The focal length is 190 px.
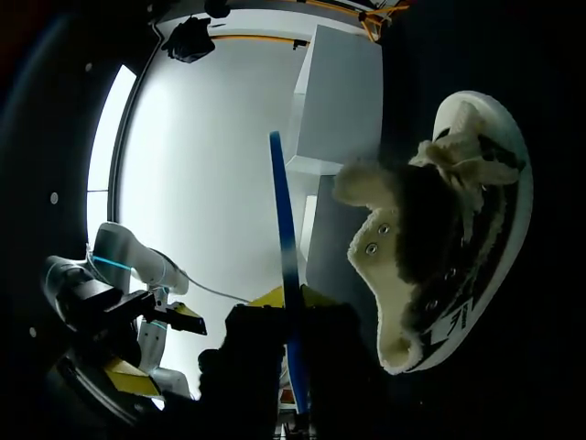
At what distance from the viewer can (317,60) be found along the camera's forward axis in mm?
245

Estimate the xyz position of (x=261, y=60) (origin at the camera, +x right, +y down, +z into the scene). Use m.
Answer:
(-0.291, -1.386, 1.246)

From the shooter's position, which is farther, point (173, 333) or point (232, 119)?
point (173, 333)

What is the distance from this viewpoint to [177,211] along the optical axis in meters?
1.39

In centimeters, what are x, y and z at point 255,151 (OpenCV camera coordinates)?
(-29.7, -51.3, 140.1)

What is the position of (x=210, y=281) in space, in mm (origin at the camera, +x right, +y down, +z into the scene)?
(-738, 552, 1507)

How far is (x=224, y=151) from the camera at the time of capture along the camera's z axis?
4.491 feet

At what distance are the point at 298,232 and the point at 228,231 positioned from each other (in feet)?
1.86

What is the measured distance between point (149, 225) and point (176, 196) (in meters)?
0.40

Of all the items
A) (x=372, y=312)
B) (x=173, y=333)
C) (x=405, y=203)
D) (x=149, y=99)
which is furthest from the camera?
(x=173, y=333)

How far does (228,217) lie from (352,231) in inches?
49.29

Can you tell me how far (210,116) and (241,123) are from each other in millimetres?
282

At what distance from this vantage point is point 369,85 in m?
0.27

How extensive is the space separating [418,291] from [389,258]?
0.06 metres

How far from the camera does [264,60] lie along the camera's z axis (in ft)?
4.10

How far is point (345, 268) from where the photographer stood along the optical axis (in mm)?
380

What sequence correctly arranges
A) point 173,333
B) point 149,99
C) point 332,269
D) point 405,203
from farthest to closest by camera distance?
1. point 173,333
2. point 149,99
3. point 332,269
4. point 405,203

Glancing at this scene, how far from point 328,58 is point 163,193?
5.283 feet

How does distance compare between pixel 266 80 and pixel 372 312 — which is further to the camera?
pixel 266 80

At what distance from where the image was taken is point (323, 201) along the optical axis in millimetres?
596

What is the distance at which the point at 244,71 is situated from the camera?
1.26 meters

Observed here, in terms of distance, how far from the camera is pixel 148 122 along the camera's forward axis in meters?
1.22

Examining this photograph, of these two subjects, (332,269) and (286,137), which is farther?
(286,137)
